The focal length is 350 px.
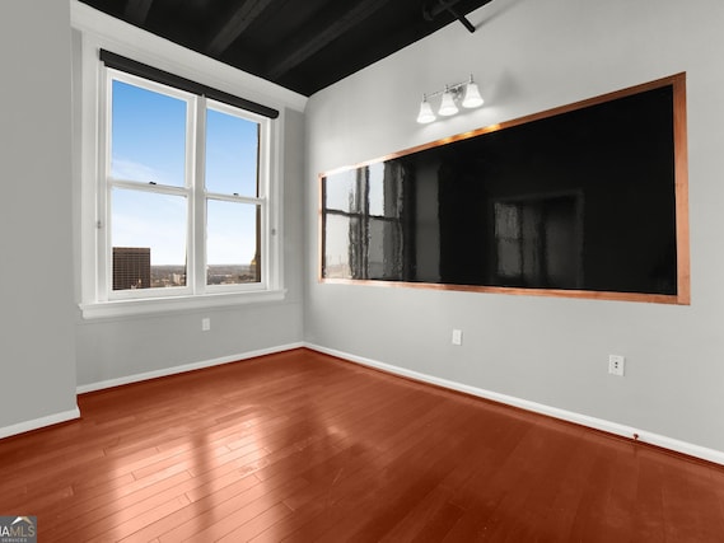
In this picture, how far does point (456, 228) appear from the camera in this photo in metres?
2.75

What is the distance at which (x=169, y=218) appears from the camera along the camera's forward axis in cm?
323

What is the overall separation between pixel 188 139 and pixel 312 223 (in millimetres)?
1476

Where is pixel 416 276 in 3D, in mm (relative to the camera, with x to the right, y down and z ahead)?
(482, 45, 3036)

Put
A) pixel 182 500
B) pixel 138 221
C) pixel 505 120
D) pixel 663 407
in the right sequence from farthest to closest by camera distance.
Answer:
pixel 138 221, pixel 505 120, pixel 663 407, pixel 182 500

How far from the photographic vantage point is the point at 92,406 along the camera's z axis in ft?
8.07

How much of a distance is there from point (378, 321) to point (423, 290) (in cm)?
59

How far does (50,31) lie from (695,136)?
12.4ft

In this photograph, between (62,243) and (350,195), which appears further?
(350,195)

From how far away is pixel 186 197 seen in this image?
332 centimetres

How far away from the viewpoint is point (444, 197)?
9.24 ft

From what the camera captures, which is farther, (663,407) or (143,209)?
(143,209)

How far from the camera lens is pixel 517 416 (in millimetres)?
2310

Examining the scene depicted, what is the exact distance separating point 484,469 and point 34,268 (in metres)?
2.83

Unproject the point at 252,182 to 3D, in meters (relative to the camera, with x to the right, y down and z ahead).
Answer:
(-1.21, -0.98, 3.82)

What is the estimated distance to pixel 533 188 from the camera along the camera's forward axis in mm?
2334

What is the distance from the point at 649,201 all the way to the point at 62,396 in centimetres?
373

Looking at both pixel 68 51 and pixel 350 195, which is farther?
pixel 350 195

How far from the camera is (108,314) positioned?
2.81m

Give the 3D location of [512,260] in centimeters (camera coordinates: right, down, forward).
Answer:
(107, -8, 245)

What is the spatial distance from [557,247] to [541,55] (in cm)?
129

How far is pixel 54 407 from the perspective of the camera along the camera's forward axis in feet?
7.18

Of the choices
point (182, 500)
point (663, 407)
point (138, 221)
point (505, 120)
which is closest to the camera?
point (182, 500)
